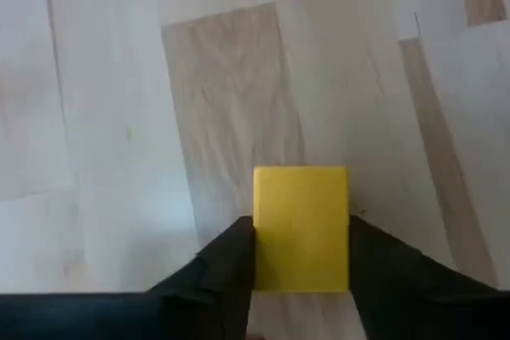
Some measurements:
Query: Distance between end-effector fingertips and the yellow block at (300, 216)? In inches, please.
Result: 0.7 inches
